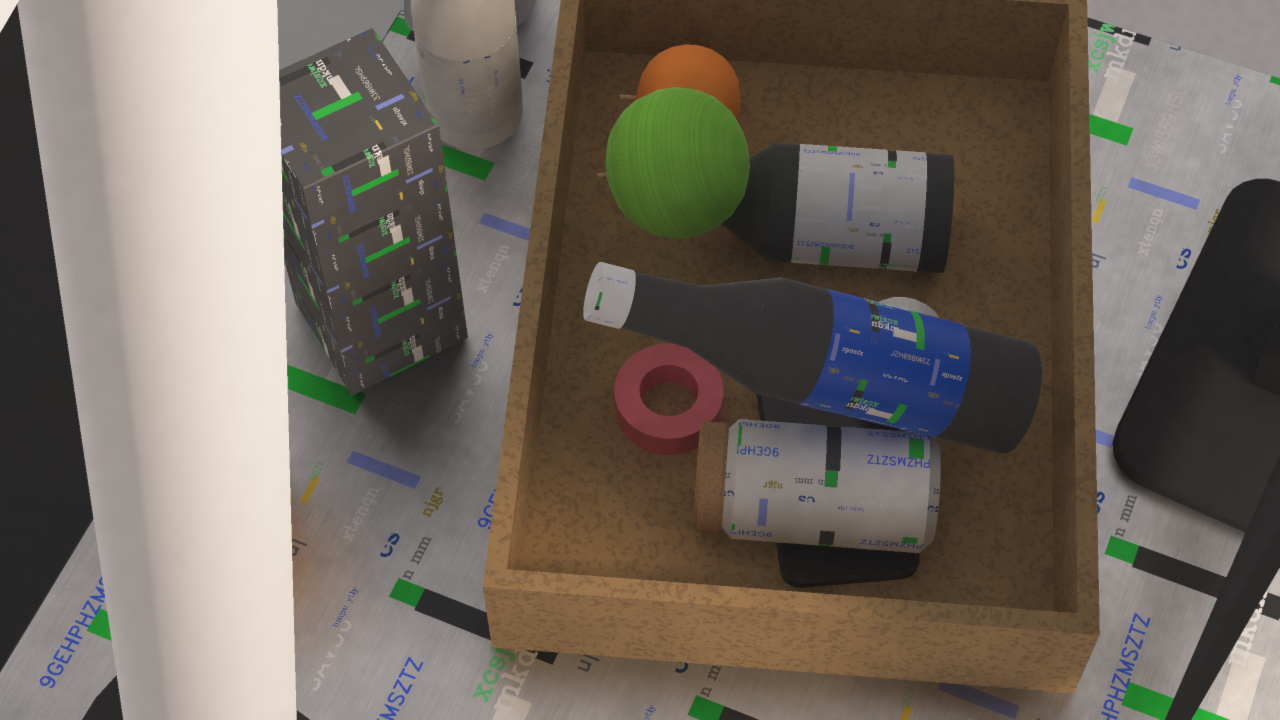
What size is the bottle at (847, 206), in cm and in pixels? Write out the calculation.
Physical size ≈ 11.5 cm
Opposite edges: (742, 199), (951, 214)
Size in pixels = √((951 − 742)² + (214 − 199)²) = 210 px
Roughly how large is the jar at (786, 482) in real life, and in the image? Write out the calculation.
Physical size ≈ 12.4 cm
Opposite edges: (696, 475), (939, 494)
Size in pixels = √((939 − 696)² + (494 − 475)²) = 244 px
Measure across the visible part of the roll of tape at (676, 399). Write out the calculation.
Physical size ≈ 5.8 cm
Opposite edges: (614, 399), (722, 399)
Size in pixels = 722 − 614 = 108 px
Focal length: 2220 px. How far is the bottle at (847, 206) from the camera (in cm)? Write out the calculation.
Depth = focal length × physical size / size in pixels = 2220 × 11.5 / 210 = 121.6 cm
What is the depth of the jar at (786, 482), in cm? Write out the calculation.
Depth = focal length × physical size / size in pixels = 2220 × 12.4 / 244 = 112.8 cm
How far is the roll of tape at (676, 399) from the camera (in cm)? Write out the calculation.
Depth = focal length × physical size / size in pixels = 2220 × 5.8 / 108 = 119.2 cm
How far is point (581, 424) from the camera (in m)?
1.212
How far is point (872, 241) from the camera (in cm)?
121.6
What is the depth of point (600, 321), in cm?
109.1
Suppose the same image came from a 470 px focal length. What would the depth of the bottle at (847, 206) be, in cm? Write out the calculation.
Depth = focal length × physical size / size in pixels = 470 × 11.5 / 210 = 25.7 cm
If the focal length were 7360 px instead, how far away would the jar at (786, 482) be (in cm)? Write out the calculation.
Depth = focal length × physical size / size in pixels = 7360 × 12.4 / 244 = 374.0 cm
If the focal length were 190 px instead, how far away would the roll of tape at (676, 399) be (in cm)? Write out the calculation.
Depth = focal length × physical size / size in pixels = 190 × 5.8 / 108 = 10.2 cm
